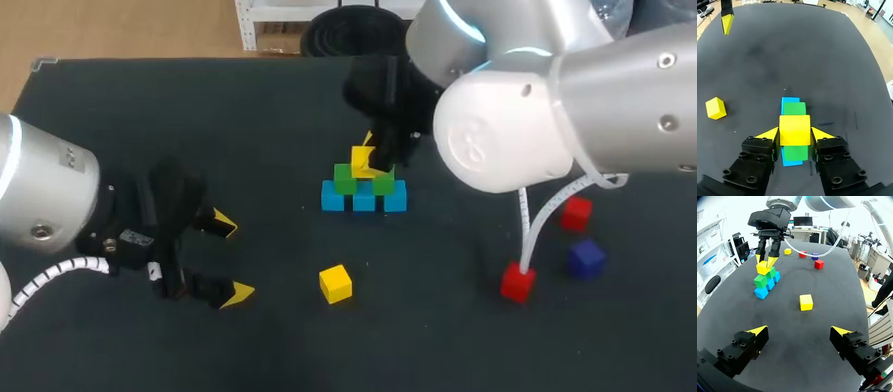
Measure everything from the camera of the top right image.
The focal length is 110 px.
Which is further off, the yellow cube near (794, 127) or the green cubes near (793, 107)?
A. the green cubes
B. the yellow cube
A
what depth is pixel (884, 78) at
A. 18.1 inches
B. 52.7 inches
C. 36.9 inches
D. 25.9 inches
B
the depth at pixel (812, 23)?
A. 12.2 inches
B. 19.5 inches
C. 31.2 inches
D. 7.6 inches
A
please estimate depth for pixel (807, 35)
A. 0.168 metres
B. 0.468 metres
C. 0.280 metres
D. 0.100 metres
C
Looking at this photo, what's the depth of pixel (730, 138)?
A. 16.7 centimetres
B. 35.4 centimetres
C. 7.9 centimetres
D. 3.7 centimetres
A
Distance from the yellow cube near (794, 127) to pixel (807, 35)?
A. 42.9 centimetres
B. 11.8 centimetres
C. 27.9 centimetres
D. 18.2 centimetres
C
